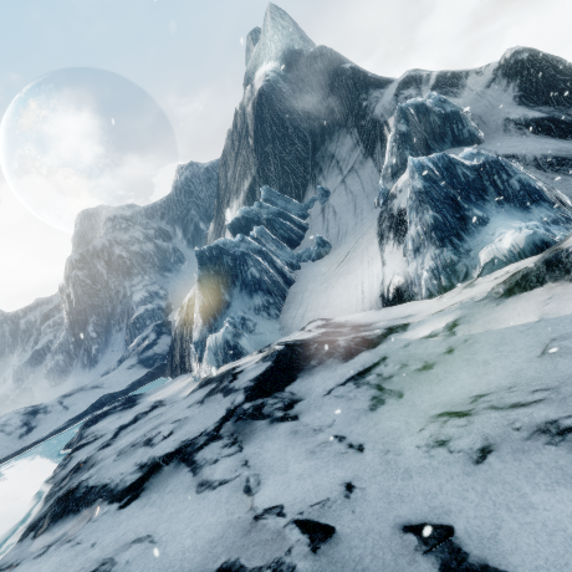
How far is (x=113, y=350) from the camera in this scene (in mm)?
57453

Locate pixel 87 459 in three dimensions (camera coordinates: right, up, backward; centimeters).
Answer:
(-743, -650, -1394)

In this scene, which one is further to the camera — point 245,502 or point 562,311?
point 562,311

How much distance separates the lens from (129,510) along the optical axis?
27.0 ft

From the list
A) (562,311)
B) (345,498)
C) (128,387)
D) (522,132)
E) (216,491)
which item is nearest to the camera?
(345,498)

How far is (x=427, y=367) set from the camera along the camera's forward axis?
30.5 feet

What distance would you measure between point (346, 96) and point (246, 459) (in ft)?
132

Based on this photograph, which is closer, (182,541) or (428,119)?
(182,541)

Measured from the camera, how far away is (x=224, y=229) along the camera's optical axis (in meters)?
42.0

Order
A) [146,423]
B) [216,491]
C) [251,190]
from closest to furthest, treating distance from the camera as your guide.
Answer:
1. [216,491]
2. [146,423]
3. [251,190]

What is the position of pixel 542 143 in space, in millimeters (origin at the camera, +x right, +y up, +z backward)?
(13975, 7689, -23540)

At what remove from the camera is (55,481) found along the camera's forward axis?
48.4ft

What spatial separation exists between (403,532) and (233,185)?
1644 inches

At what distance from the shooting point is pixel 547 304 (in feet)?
31.7

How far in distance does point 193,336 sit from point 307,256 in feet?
32.2

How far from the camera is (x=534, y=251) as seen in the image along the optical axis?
13.8m

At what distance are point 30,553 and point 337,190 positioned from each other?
31257 mm

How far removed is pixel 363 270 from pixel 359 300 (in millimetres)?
2440

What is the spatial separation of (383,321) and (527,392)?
29.9 ft

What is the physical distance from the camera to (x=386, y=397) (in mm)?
8548

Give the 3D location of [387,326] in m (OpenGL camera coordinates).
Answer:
(3.44, -1.44, -13.89)

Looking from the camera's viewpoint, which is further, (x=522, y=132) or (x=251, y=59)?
(x=251, y=59)

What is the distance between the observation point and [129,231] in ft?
244
